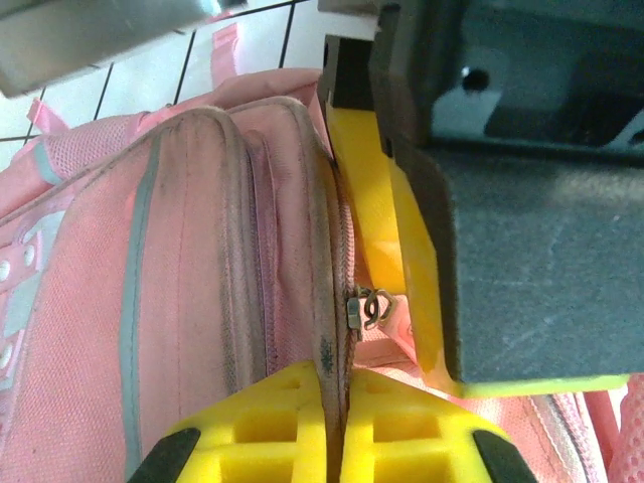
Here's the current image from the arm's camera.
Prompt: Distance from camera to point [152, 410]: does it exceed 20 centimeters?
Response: no

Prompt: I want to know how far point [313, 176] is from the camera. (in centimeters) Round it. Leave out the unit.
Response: 11

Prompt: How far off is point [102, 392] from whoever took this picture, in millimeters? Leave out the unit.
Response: 135

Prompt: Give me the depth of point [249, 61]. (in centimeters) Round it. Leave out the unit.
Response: 32

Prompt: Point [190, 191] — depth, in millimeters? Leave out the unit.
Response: 132

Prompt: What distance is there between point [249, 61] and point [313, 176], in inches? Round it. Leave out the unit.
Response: 10

